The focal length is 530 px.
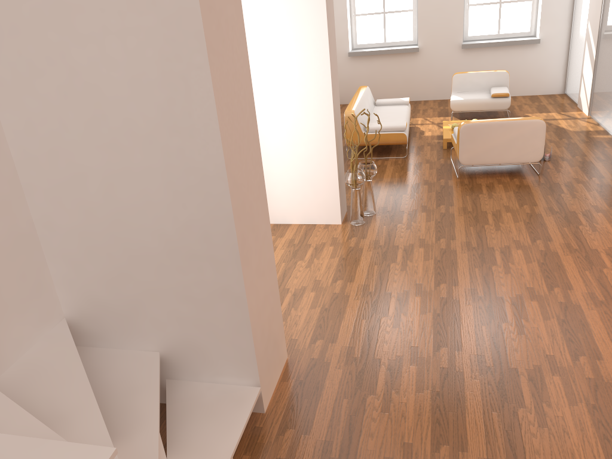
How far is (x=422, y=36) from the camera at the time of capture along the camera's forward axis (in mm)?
9878

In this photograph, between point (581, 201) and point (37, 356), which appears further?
point (581, 201)

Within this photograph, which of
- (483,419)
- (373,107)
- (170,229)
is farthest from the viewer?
(373,107)

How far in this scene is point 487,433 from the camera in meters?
2.70

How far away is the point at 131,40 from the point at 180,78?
25 centimetres

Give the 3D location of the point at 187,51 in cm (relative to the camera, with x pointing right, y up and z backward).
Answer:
(-49, 74, -220)

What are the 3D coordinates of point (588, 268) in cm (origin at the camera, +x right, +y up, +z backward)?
(217, -30, -407)

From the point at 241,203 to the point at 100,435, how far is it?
1.18 metres

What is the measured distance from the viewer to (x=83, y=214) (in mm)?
2675

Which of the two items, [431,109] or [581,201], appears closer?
[581,201]

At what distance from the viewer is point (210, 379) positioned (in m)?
2.96

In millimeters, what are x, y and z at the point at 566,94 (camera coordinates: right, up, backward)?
(4699, 2428, -9547)

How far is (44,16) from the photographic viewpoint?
228cm

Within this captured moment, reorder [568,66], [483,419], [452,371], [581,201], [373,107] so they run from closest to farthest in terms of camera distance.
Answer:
[483,419], [452,371], [581,201], [373,107], [568,66]

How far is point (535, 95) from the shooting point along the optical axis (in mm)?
9805

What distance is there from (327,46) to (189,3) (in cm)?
264

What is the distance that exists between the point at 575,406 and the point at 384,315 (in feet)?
4.34

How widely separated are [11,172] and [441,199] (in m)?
4.17

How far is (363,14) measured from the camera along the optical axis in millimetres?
10265

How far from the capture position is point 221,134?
2335mm

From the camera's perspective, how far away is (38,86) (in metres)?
2.43

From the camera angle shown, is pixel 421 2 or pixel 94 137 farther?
pixel 421 2

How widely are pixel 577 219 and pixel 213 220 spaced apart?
3.78 metres
